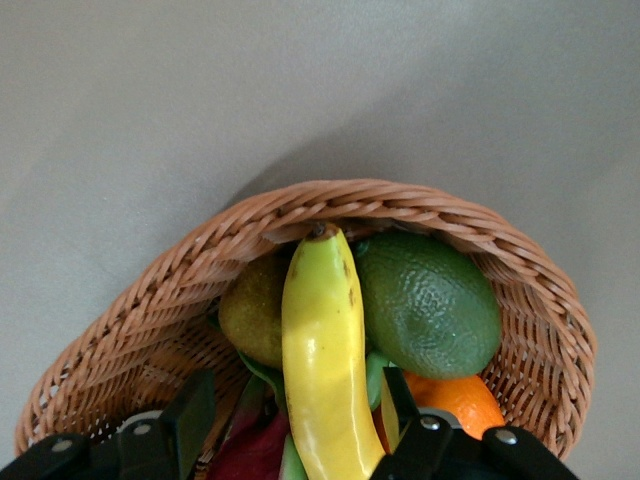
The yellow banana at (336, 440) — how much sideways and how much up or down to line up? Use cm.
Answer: 1.7 centimeters right / 2.9 centimeters down
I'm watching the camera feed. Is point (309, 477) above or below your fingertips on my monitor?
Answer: below
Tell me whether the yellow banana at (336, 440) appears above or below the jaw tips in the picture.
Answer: below
